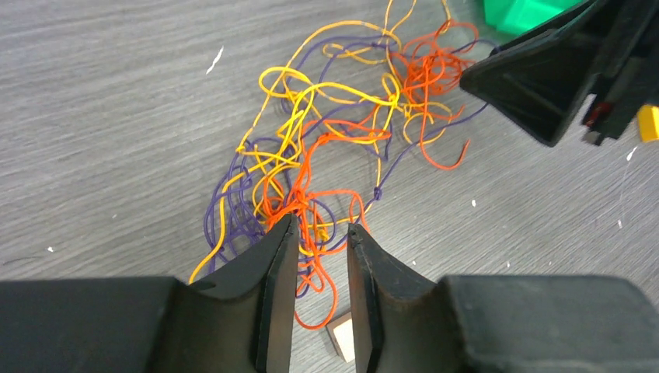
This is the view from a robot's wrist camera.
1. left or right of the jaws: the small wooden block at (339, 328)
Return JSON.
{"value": "right"}
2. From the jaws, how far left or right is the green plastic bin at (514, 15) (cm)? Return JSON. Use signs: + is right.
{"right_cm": 17.1}
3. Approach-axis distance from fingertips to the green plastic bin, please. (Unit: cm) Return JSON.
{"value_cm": 22.9}
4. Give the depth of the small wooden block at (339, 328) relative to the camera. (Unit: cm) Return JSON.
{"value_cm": 22.3}
